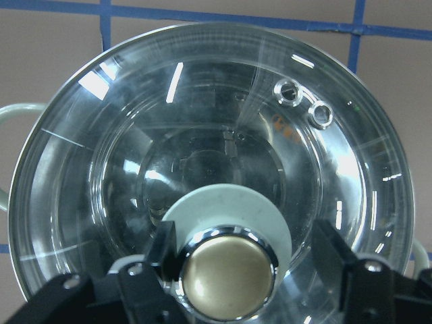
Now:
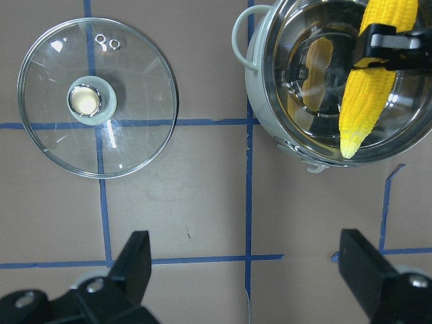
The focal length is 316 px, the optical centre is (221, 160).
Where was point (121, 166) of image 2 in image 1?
out of view
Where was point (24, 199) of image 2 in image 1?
out of view
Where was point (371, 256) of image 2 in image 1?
on the gripper
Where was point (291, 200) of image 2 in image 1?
out of view
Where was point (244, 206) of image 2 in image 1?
out of view
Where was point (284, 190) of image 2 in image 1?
out of view
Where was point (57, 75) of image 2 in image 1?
out of view
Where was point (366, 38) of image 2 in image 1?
moved
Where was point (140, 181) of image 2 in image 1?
out of view
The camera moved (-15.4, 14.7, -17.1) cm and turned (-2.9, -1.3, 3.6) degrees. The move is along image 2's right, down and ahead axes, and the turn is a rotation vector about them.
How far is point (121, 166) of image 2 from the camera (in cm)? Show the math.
In image 1: out of view, so can't triangulate
Depth ≈ 50.7 cm
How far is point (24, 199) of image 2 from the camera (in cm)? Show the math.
In image 1: out of view, so can't triangulate
Depth ≈ 50.8 cm
